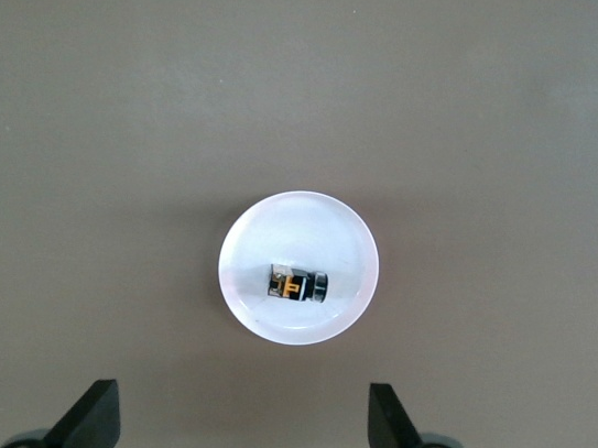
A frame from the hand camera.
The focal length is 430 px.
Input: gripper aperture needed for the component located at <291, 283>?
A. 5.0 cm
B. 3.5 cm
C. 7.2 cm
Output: B
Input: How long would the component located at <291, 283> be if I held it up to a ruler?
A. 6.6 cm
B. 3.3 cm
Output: A
